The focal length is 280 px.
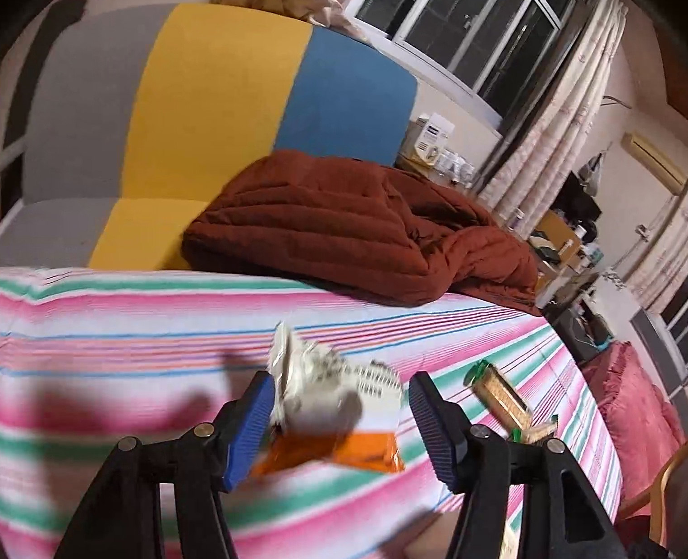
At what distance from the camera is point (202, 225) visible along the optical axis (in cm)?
28.2

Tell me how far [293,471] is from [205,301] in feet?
0.47

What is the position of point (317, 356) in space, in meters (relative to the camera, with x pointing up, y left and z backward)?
(-0.042, 0.015, -0.148)

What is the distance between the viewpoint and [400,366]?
0.24 meters

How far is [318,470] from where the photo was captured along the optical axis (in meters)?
0.14

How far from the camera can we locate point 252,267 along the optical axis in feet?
0.89

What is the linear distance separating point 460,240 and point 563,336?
2416 mm

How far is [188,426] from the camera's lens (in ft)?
0.43

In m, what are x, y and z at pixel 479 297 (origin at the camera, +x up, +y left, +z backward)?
(-0.027, -0.228, -0.428)

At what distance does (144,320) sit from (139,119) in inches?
23.27

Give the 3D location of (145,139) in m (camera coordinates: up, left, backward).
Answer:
(0.344, 0.462, -0.468)

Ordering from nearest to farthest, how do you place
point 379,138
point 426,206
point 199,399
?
1. point 199,399
2. point 426,206
3. point 379,138

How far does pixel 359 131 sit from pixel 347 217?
0.58 metres

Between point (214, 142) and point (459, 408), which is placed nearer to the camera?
point (459, 408)

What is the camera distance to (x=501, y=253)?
385mm

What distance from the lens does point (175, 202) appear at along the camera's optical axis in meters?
0.58

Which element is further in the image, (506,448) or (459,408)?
(459,408)

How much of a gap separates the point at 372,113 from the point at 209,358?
2.500ft

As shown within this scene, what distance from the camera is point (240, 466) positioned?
0.06 metres

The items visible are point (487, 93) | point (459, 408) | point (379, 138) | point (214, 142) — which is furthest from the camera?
point (487, 93)

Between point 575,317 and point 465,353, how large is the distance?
8.109 ft

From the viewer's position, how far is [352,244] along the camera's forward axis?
9.98 inches

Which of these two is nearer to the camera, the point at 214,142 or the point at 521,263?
the point at 521,263
